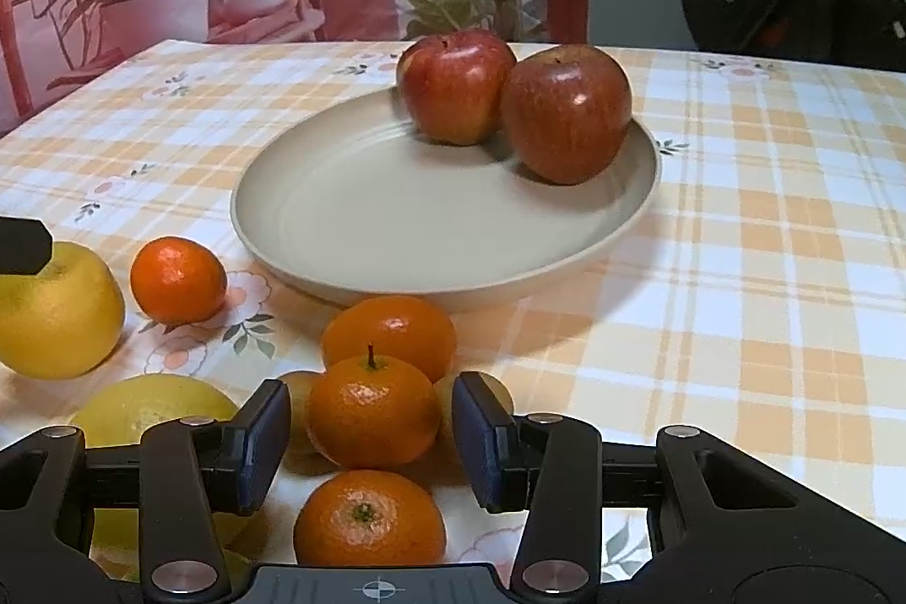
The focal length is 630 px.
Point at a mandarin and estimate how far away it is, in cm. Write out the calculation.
Position in the image: (402, 326)
Endpoints: (329, 324), (456, 344)
Span in pixels = √((456 − 329)² + (344 − 324)²) = 129 px
True span ≈ 4.1 cm
Depth = focal length × true span / span in pixels = 630 × 4.1 / 129 = 20.0 cm
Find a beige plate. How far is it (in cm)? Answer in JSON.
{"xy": [350, 208], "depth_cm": 30.7}
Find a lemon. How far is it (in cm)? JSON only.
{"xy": [55, 323], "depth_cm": 21.6}
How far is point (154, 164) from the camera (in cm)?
41.1
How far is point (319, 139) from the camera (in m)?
0.35
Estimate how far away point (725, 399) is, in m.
0.18
